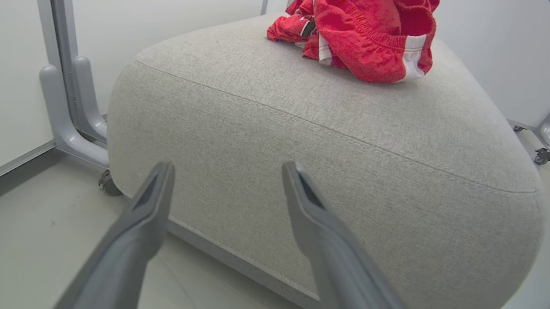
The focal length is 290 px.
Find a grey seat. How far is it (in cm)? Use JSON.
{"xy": [330, 142], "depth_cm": 29.3}
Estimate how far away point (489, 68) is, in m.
1.172
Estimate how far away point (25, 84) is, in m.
0.523
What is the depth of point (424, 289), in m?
0.289
